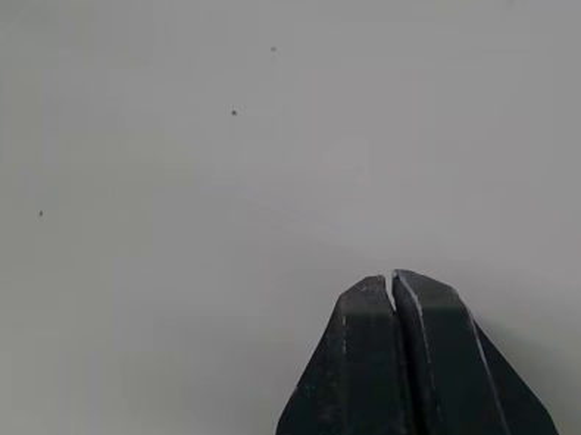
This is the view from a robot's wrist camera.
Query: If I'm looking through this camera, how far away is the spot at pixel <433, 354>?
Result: The spot at pixel <433, 354> sits about 6.6 centimeters away.
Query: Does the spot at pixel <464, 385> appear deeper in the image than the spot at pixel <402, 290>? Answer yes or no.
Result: no
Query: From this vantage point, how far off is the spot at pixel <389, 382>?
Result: About 6.5 centimeters.
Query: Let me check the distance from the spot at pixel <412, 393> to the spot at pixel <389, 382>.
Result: approx 0.4 centimeters
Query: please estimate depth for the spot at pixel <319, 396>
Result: The depth is 6.5 centimeters.
